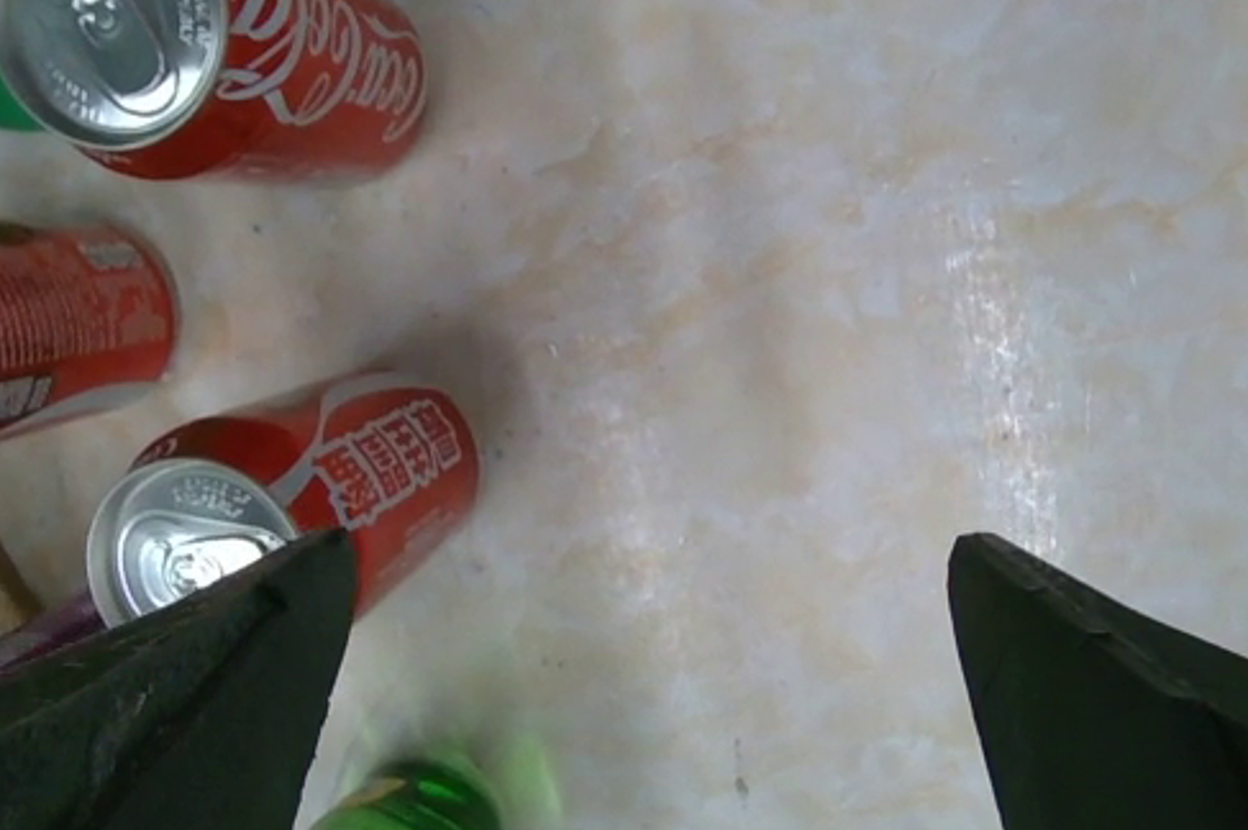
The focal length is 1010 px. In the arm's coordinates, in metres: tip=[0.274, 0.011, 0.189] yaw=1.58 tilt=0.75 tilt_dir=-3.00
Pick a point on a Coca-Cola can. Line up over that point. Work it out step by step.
Coca-Cola can: pixel (167, 34)
Where the gripper would land: (726, 389)
Gap right in the image ≈ -0.111 m
Gap up in the image ≈ 0.086 m
Image right, in the arm's axes = (cos(yaw), sin(yaw)) = (cos(1.58), sin(1.58)) = (-0.009, 1.000)
Image up, in the arm's axes = (-sin(yaw), cos(yaw)) = (-1.000, -0.009)
Move = gap right · image right + gap up · image up = -0.111 · (-0.009, 1.000) + 0.086 · (-1.000, -0.009) = (-0.085, -0.112) m
Target = tip + move = (0.274, 0.011) + (-0.085, -0.112) = (0.189, -0.101) m
Length of the move = √((-0.085)² + (-0.112)²) = 0.141 m
Lined up before moving (within 0.02 m)? 0.141 ≥ 0.02, so no
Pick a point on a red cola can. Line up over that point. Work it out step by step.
Red cola can: pixel (365, 452)
Where the gripper would land: (726, 389)
Gap right in the image ≈ -0.087 m
Gap up in the image ≈ -0.008 m
Image right, in the arm's axes = (cos(yaw), sin(yaw)) = (cos(1.58), sin(1.58)) = (-0.009, 1.000)
Image up, in the arm's axes = (-sin(yaw), cos(yaw)) = (-1.000, -0.009)
Move = gap right · image right + gap up · image up = -0.087 · (-0.009, 1.000) + (-0.008) · (-1.000, -0.009) = (0.009, -0.087) m
Target = tip + move = (0.274, 0.011) + (0.009, -0.087) = (0.283, -0.076) m
Length of the move = √(0.009² + (-0.087)²) = 0.087 m
Lined up before moving (within 0.02 m)? 0.087 ≥ 0.02, so no
